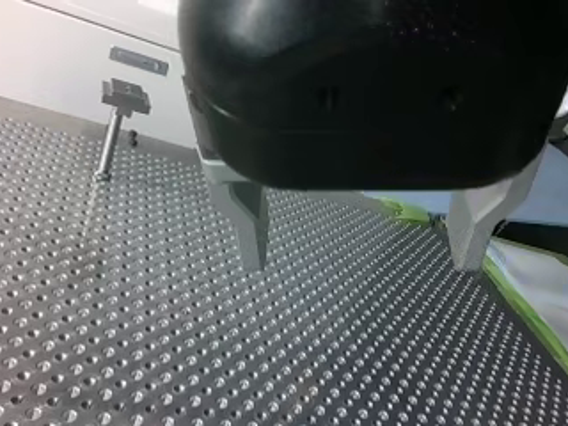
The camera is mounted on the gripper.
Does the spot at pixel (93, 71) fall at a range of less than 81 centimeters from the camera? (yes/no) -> no
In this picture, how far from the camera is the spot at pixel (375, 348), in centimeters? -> 52 centimeters or so.
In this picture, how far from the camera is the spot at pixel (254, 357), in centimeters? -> Maybe 45 centimeters.
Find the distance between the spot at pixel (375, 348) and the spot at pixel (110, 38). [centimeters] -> It comes to 89 centimeters.
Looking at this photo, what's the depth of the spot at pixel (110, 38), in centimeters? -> Approximately 112 centimeters.
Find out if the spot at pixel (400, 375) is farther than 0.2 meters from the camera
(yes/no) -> yes
